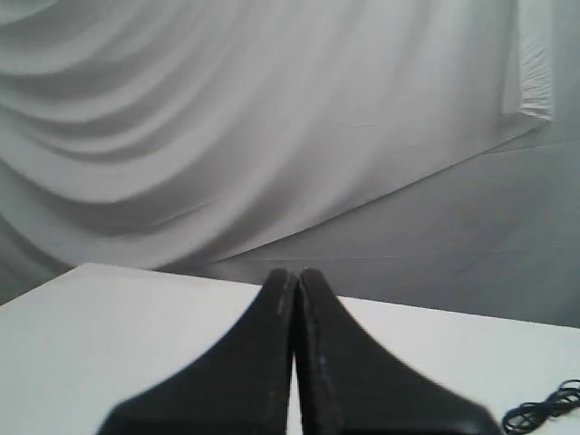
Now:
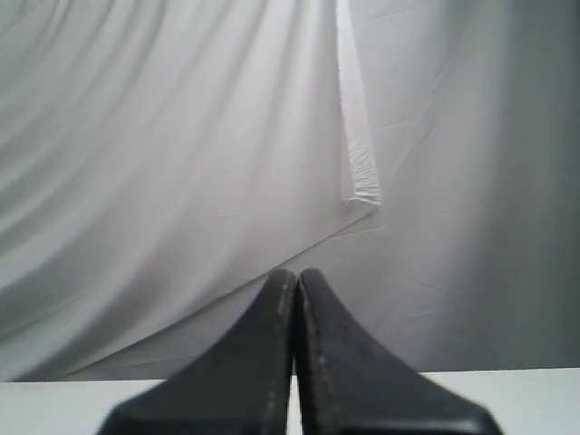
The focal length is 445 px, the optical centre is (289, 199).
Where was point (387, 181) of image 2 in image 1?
[566, 89]
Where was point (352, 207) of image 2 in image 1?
[514, 121]
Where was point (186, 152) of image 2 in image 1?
[322, 55]
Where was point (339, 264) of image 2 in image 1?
[489, 184]
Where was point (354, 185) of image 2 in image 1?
[522, 94]
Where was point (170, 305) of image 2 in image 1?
[303, 212]
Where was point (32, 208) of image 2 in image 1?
[176, 112]
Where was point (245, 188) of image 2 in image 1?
[385, 96]
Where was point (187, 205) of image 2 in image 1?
[321, 113]
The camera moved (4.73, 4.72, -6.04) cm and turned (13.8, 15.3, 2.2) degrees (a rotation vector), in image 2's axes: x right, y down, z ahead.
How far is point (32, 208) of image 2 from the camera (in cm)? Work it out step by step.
Same point in image 1: (176, 112)
Lens distortion: small
With the camera's turn undone = (176, 112) rotated by (-13.8, -15.3, -2.2) degrees = (38, 225)
Disparity in y = 225 - 208 = 17 px
Pixels from centre = 225 - 199 = 26 px
Depth = (focal length * move down - pixels from centre * move ahead) / disparity = (445 * 4.72 - 26 * (-6.04)) / 17 = (2100.4 - (-157.04)) / 17 = 2257.44 / 17 = 132.8 cm
